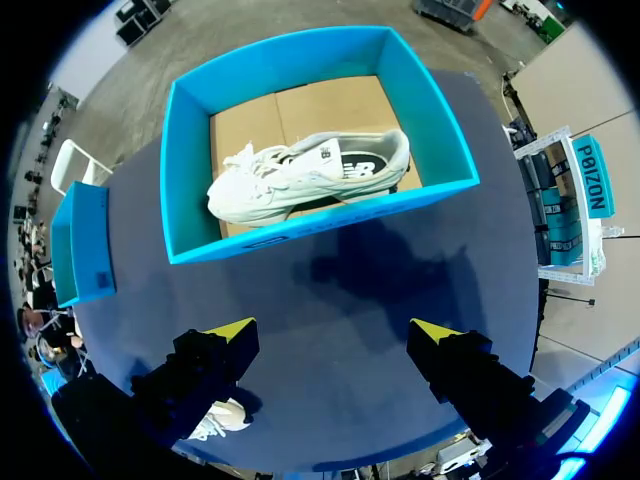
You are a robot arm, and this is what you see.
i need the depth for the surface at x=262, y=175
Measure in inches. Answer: 9.4 in
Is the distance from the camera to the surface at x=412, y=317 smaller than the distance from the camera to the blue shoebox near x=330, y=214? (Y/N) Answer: N
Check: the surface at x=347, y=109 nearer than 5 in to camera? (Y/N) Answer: N
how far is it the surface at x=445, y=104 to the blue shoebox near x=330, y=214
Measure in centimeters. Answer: 21.2 cm
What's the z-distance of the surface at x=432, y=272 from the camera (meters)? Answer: 0.335 m
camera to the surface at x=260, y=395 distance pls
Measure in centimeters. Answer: 32.8 cm
